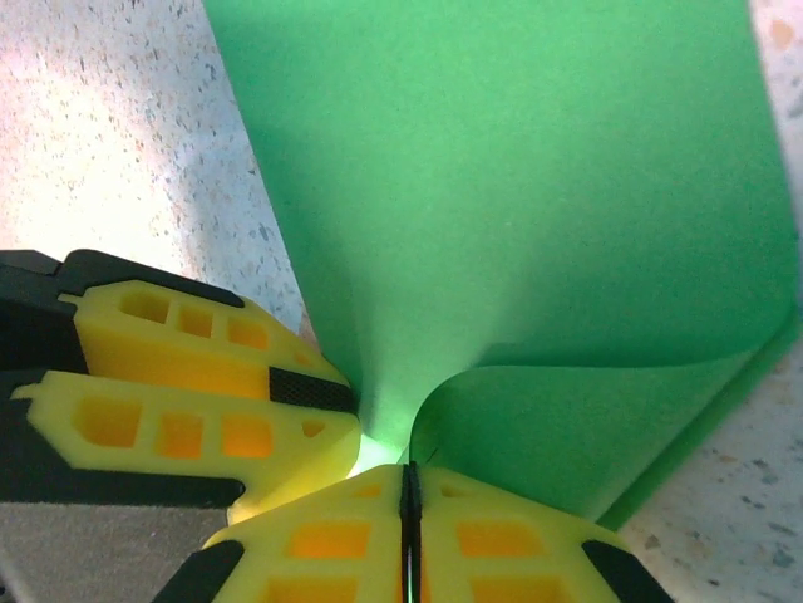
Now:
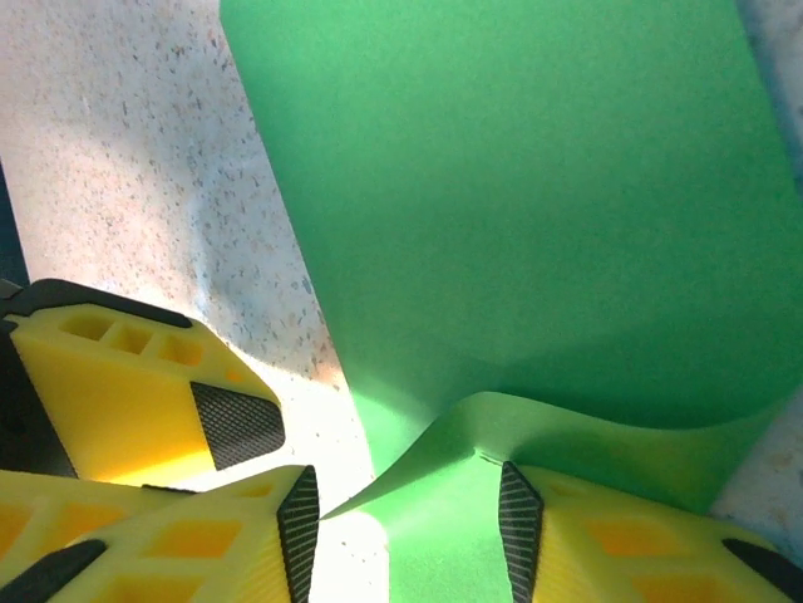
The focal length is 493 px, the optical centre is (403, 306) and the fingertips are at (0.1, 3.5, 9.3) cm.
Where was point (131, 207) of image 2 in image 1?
[91, 168]
